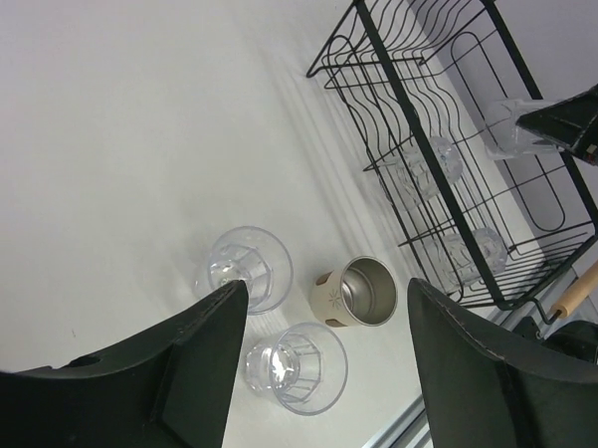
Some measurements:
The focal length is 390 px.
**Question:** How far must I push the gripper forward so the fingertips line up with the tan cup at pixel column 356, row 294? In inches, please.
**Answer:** 7.0

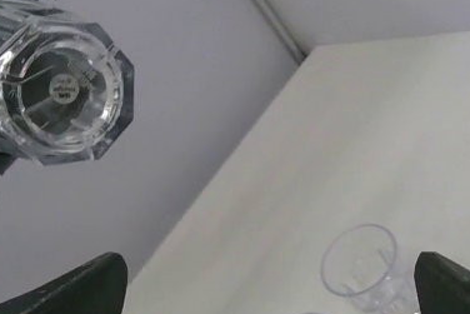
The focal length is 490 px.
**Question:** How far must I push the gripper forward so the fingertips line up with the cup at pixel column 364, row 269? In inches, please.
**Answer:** 7.3

